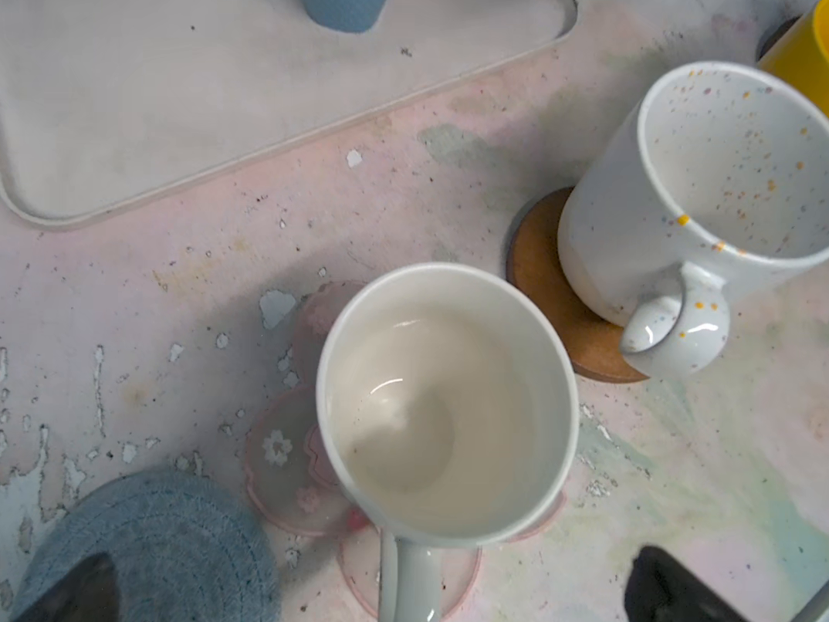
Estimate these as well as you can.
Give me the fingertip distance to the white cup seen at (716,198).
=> around 24.6 centimetres
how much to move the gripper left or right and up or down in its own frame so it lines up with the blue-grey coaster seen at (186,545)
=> 7.8 centimetres left, 11.4 centimetres down
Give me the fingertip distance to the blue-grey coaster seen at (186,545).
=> around 16.5 centimetres
